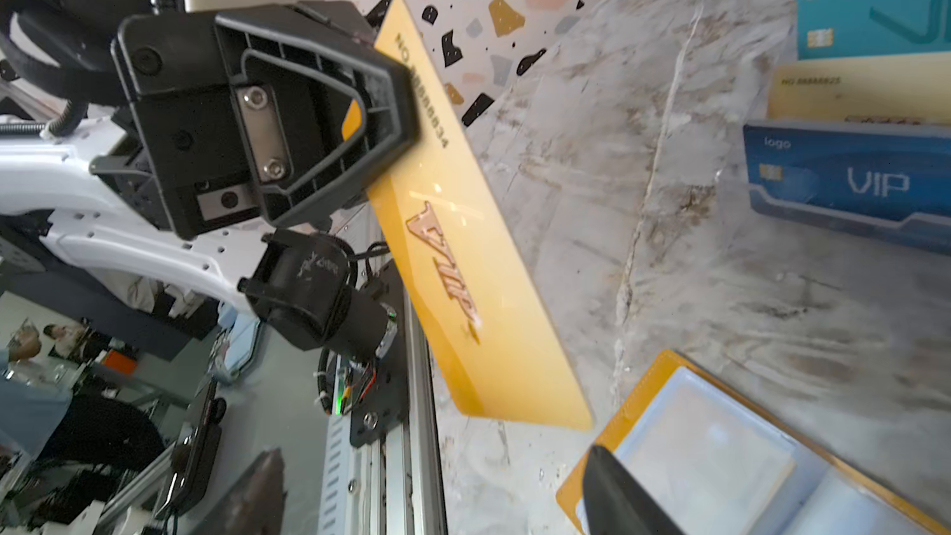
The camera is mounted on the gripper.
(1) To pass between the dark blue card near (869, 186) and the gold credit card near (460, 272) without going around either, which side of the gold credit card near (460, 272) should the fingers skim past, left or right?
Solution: right
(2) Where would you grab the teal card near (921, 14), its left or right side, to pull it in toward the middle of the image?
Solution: left
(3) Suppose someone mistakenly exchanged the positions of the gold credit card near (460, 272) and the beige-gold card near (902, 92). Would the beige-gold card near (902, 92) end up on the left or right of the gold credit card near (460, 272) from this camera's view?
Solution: left
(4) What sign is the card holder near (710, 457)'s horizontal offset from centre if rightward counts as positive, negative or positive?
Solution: positive
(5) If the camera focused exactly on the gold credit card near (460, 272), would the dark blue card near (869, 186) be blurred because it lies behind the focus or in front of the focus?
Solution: behind the focus
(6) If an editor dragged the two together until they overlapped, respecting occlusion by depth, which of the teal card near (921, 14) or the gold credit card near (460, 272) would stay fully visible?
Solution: the gold credit card
